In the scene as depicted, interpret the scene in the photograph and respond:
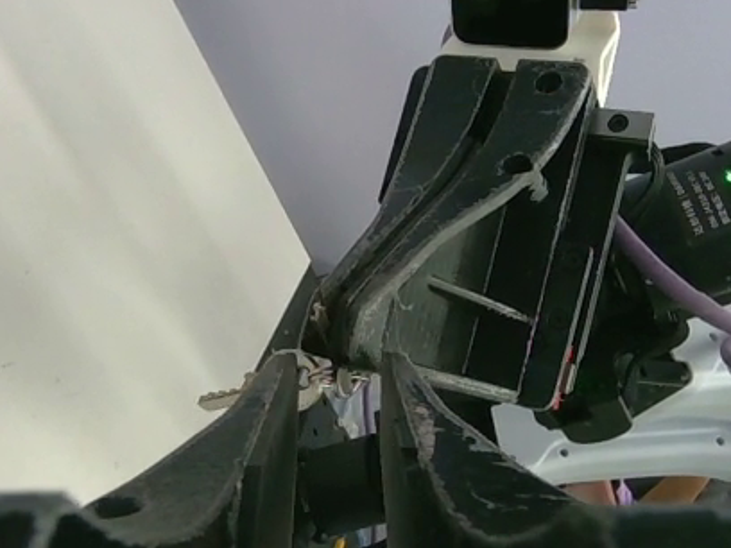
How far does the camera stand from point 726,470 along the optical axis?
0.457 metres

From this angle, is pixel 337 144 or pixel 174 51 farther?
pixel 337 144

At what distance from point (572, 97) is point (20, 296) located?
0.268 m

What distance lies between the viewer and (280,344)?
0.577 m

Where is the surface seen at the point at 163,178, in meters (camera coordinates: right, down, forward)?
(-0.143, -0.068, 0.492)

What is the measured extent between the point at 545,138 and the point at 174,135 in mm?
393

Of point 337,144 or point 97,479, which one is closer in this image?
point 97,479

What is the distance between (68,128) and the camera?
0.412 meters

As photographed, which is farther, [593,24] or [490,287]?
[593,24]

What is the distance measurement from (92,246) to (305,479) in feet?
0.701

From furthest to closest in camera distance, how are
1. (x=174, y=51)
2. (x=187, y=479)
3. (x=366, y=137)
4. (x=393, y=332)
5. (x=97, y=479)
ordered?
(x=366, y=137), (x=174, y=51), (x=97, y=479), (x=393, y=332), (x=187, y=479)

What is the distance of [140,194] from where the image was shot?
18.08 inches

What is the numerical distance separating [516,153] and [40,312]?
0.257 m

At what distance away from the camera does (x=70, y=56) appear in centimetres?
43.7

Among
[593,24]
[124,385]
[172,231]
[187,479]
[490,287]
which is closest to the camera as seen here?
[187,479]

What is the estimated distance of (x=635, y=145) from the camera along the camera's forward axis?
0.698 ft

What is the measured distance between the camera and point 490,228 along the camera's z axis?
20.2 centimetres

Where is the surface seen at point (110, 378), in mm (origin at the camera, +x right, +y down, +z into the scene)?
(-137, 56, 372)

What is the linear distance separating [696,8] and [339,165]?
13.97 inches

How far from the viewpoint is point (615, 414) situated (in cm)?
31.9

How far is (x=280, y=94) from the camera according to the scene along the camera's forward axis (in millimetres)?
693

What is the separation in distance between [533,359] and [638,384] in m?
0.153

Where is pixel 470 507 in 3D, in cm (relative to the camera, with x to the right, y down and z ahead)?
(1.1, 2.4, 7.2)
